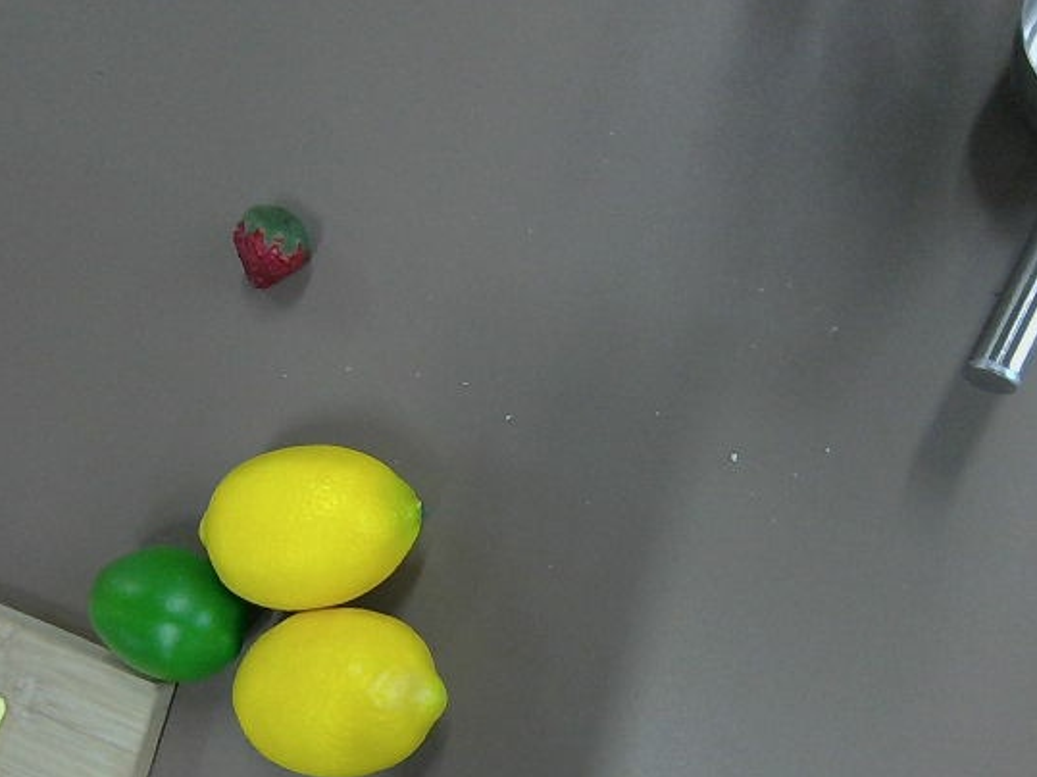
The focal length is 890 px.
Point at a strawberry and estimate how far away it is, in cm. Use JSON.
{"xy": [272, 237], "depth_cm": 38.4}
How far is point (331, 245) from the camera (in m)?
0.408
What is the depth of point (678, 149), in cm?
38.1
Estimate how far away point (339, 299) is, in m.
0.406
